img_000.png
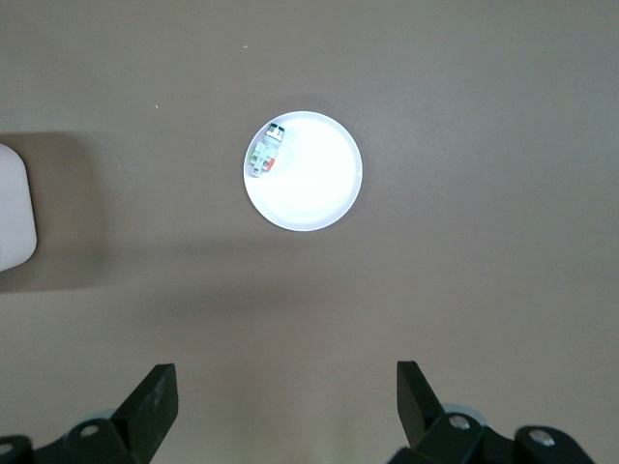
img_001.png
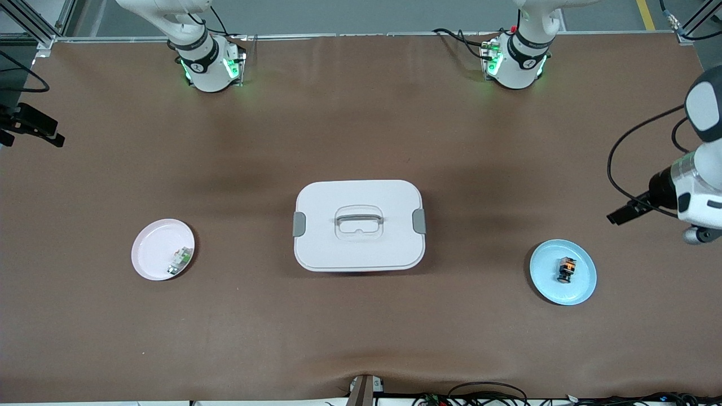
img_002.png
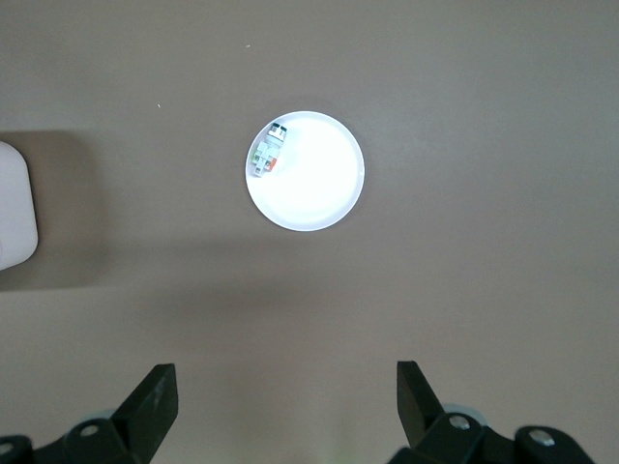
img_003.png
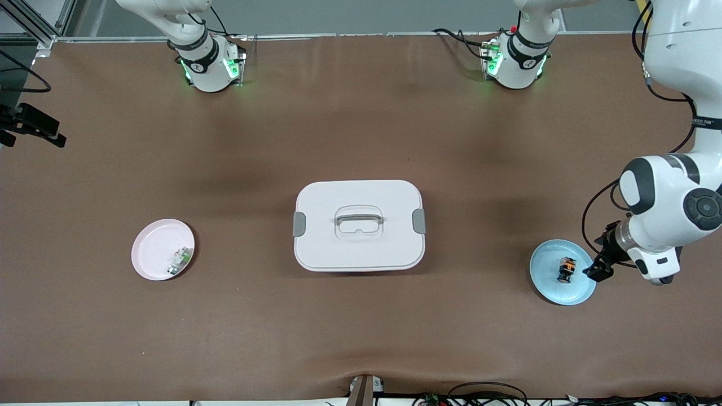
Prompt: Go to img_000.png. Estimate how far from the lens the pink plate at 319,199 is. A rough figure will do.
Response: Roughly 599 mm.

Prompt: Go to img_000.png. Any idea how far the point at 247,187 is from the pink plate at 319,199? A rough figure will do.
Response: Roughly 116 mm.

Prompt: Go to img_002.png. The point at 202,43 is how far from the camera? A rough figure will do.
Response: 572 mm.

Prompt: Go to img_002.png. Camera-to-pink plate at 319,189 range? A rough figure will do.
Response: Estimated at 597 mm.

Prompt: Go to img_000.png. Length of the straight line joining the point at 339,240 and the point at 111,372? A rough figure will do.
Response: Roughly 457 mm.

